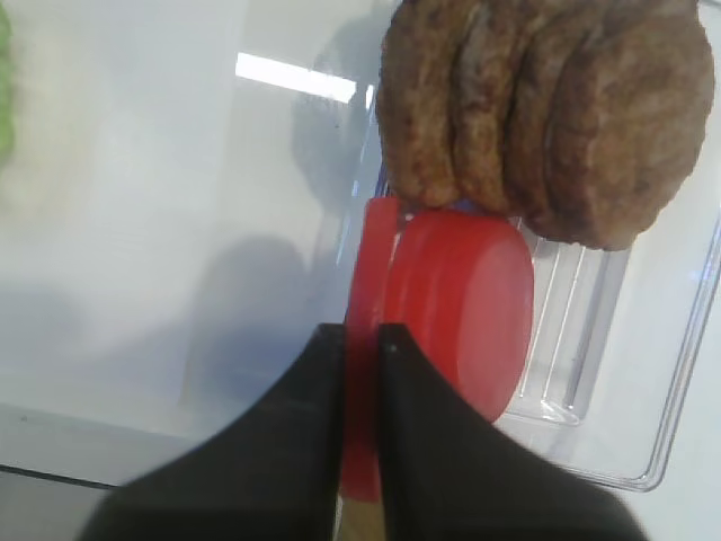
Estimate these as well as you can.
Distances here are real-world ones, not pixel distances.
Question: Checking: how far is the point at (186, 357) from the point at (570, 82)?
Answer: 18.5cm

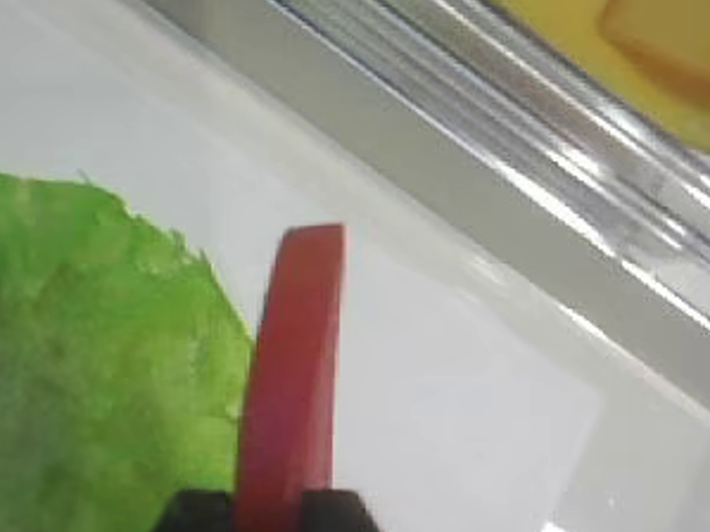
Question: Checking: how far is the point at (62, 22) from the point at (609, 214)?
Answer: 13.5cm

